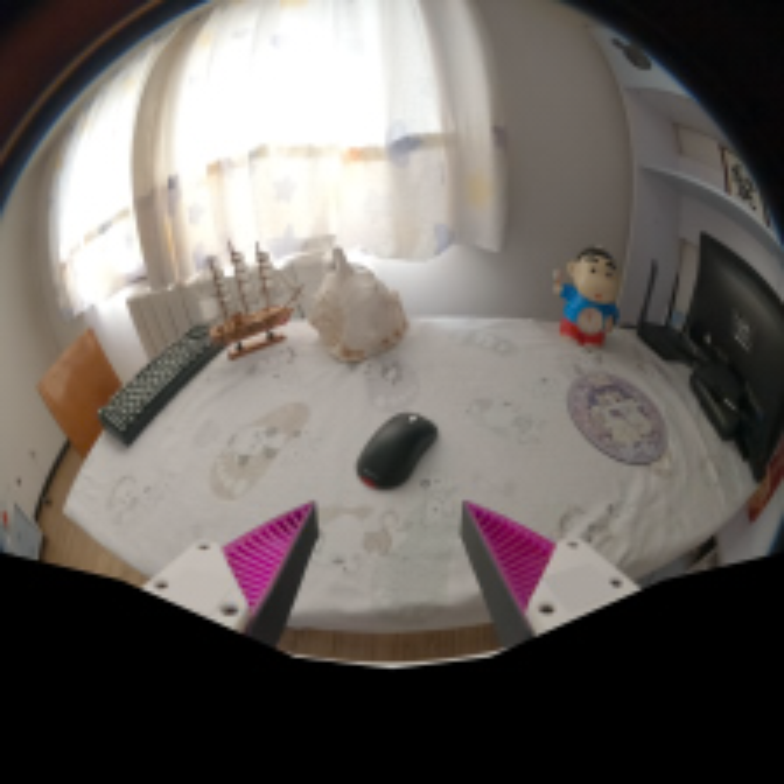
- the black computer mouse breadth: 6 cm
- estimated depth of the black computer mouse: 36 cm
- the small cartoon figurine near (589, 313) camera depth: 54 cm
